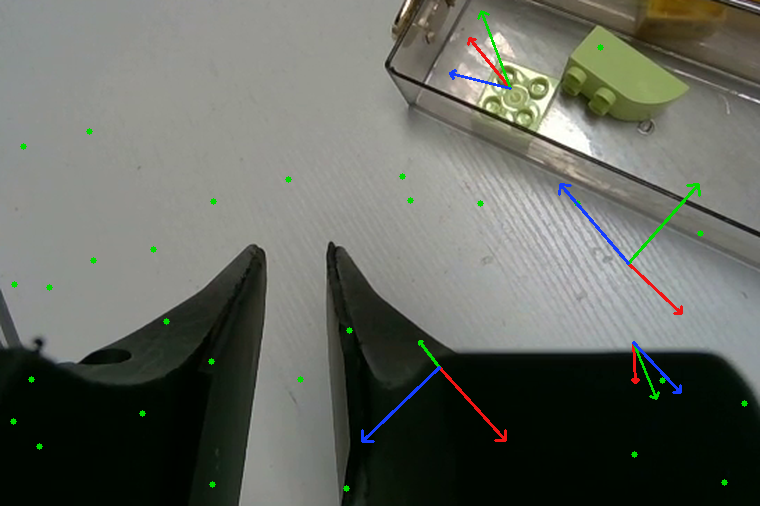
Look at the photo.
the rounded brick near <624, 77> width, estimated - 47 mm
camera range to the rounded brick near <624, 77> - 240 mm
